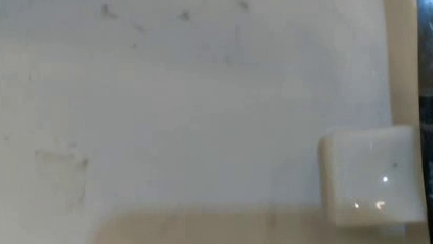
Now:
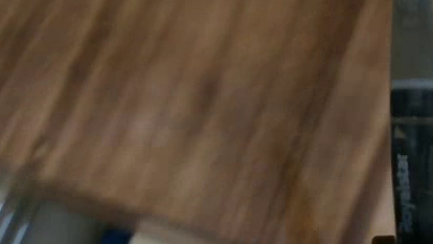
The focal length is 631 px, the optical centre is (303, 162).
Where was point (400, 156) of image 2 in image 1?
moved
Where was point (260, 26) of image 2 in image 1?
out of view
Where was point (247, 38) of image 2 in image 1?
out of view
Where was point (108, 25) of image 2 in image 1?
out of view
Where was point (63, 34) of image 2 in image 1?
out of view
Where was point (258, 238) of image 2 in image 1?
out of view
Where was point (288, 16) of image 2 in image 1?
out of view
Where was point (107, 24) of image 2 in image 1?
out of view
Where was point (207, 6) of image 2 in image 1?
out of view
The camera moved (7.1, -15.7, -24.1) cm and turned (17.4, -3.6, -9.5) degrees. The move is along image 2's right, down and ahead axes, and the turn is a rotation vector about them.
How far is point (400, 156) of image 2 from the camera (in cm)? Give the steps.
In image 1: it moved, so can't triangulate
Depth ≈ 17.1 cm
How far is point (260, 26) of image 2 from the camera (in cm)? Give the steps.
In image 1: out of view, so can't triangulate
Depth ≈ 41.3 cm
